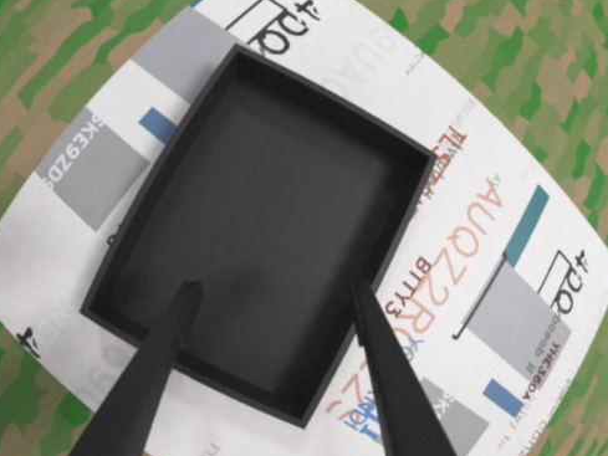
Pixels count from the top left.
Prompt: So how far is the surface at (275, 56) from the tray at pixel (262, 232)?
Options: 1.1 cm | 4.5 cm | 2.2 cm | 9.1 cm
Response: 9.1 cm

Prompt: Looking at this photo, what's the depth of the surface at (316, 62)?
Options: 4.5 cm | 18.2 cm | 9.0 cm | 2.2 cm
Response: 18.2 cm

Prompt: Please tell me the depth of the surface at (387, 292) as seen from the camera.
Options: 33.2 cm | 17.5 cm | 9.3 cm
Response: 17.5 cm

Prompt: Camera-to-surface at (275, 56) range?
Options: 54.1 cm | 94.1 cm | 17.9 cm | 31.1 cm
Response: 17.9 cm

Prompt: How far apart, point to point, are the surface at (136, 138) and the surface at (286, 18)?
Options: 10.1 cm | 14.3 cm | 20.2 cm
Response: 10.1 cm

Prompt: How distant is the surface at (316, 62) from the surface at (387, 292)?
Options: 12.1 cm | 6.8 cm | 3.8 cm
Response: 12.1 cm

